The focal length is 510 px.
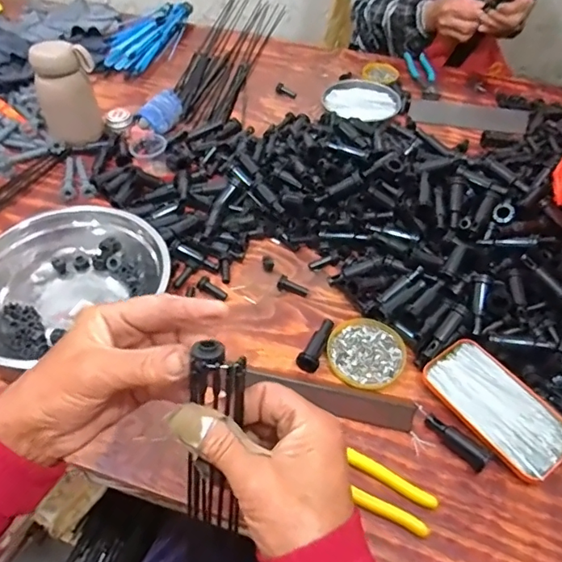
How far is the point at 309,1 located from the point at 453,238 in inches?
60.42

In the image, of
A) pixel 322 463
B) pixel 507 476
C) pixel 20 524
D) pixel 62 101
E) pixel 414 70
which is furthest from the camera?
pixel 20 524

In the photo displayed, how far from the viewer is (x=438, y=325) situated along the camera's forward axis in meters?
0.545

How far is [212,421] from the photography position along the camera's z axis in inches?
11.11

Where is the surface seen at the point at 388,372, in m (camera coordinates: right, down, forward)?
(0.115, 0.098, 0.540)

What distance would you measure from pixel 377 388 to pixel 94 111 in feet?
1.959

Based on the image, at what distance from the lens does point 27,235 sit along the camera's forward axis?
60.3 cm

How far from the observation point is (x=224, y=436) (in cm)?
28.1

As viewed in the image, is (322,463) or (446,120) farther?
(446,120)

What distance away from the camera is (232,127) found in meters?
0.822

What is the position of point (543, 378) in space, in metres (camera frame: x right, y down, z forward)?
(0.270, 0.100, 0.520)

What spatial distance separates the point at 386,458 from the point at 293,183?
1.241 feet

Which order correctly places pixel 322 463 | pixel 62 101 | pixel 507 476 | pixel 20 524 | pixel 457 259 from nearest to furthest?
pixel 322 463, pixel 507 476, pixel 457 259, pixel 62 101, pixel 20 524

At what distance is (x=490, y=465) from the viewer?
19.43 inches

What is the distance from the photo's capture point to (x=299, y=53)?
1.049m

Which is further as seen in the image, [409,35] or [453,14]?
[409,35]

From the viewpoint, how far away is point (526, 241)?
58.0 centimetres

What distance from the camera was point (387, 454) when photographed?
0.489 meters

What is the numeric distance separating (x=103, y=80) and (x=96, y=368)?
80.5 centimetres

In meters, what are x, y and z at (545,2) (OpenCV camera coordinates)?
(0.833, -0.876, 1.593)

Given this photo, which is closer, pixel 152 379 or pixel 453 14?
pixel 152 379

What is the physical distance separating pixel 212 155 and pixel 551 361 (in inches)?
21.00

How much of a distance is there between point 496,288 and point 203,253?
1.140 feet
